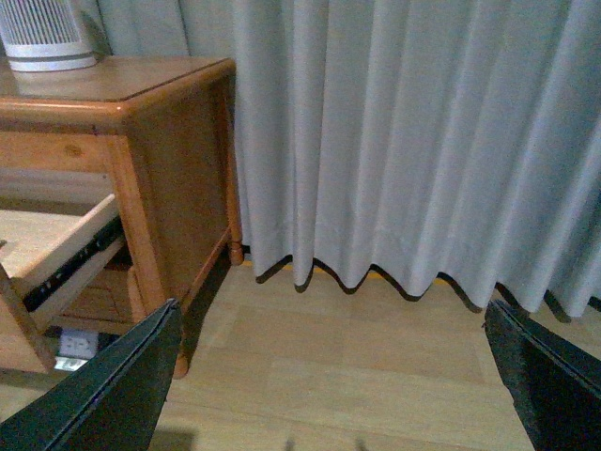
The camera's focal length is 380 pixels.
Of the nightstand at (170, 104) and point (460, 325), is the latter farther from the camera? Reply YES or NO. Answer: YES
